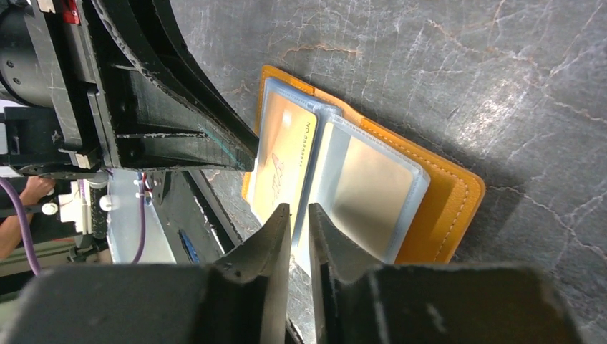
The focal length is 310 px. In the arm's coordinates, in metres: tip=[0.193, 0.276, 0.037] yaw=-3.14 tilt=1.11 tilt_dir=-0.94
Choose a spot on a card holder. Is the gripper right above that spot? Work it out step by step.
Card holder: pixel (447, 209)
Going straight down, the gripper lands at: (340, 202)
Offset right in the image ≈ 0.065 m
Offset up in the image ≈ 0.007 m, after correcting for the viewing angle (in raw pixels, the point is below the landing spot)
Image right, in the arm's axes = (cos(yaw), sin(yaw)) = (cos(-3.14), sin(-3.14)) = (-1.000, -0.002)
Image up, in the arm's axes = (-sin(yaw), cos(yaw)) = (0.002, -1.000)
Move = offset right × image right + offset up × image up = 0.065 × (-1.000, -0.002) + 0.007 × (0.002, -1.000) = (-0.065, -0.007) m
Target = tip + move = (0.193, 0.276) + (-0.065, -0.007) = (0.128, 0.269) m
Length of the move = √((-0.065)² + (-0.007)²) = 0.065 m
Lined up (within 0.02 m)? 0.065 ≥ 0.02, so no
